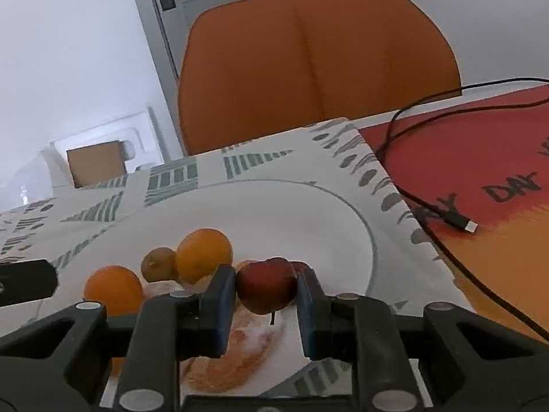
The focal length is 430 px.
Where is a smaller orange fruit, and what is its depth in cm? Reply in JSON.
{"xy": [204, 251], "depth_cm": 26.4}
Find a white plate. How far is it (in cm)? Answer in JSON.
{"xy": [268, 218], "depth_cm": 29.9}
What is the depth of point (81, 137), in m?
1.66
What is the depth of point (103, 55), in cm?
156.2
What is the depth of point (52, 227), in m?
0.42
